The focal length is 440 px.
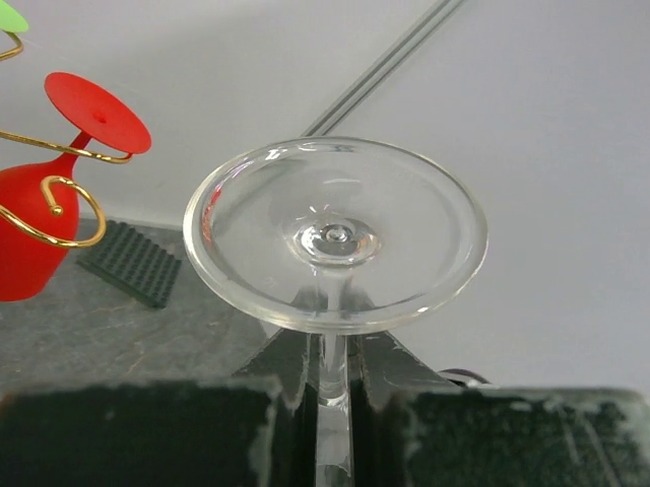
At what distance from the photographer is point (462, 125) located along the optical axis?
0.79m

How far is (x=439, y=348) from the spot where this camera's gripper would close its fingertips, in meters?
0.69

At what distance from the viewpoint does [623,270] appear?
0.66 metres

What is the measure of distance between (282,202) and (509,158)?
73.2 centimetres

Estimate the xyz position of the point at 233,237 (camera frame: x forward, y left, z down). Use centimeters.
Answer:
(10.3, 2.1, -0.1)

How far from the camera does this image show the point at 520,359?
0.72m

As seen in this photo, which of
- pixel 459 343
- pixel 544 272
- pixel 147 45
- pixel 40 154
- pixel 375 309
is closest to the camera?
pixel 375 309

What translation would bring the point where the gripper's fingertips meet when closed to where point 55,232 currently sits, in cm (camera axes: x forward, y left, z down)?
(19.0, 20.9, -2.7)

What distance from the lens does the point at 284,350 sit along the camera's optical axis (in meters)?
0.09

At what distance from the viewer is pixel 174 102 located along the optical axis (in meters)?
0.69

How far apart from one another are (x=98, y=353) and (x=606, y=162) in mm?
804

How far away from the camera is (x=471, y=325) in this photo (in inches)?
29.85

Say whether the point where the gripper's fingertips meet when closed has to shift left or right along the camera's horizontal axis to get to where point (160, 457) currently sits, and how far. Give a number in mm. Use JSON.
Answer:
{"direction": "left", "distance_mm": 17}

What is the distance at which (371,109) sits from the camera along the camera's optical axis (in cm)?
88.3

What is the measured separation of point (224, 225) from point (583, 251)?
2.384 feet

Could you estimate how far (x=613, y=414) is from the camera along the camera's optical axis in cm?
3.1

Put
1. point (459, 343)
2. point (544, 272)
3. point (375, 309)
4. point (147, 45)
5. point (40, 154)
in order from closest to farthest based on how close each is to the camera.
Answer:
1. point (375, 309)
2. point (147, 45)
3. point (40, 154)
4. point (544, 272)
5. point (459, 343)

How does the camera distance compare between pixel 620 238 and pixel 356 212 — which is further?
pixel 620 238

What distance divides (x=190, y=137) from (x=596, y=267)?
2.309 ft

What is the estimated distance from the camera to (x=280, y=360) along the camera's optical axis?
87 mm

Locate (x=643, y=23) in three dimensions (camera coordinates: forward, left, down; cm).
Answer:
(66.4, -50.4, -34.8)

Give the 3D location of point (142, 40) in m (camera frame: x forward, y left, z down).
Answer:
(0.581, 0.237, -0.266)

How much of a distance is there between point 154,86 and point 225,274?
639 millimetres

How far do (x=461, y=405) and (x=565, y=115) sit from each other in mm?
814

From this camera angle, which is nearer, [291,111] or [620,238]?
[620,238]

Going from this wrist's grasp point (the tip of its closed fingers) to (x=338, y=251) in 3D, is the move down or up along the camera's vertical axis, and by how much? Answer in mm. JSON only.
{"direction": "up", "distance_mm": 17}

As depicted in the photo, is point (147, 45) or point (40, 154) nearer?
point (147, 45)
